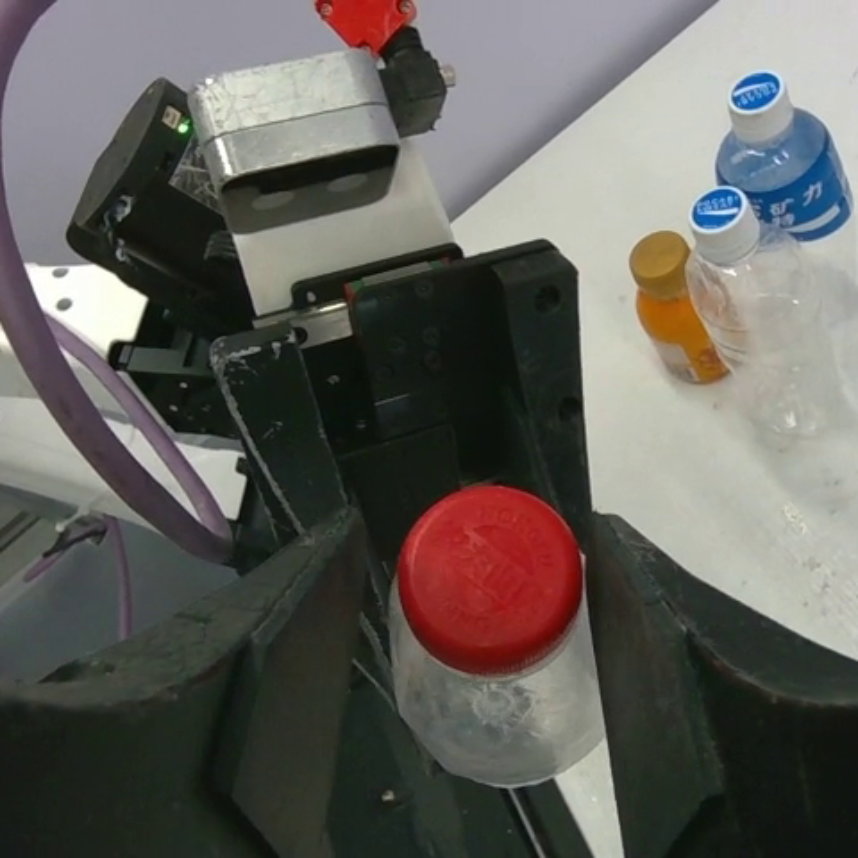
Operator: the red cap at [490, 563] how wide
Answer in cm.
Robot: 3.0 centimetres.
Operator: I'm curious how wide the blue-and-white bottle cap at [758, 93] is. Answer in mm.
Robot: 29 millimetres.
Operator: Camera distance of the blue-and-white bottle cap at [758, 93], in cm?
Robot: 40.4 centimetres.
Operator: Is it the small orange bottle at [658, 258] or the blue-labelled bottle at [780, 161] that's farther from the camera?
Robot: The small orange bottle.
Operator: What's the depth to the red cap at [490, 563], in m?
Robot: 0.124 metres.
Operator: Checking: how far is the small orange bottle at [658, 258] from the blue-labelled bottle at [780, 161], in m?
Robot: 0.101 metres.
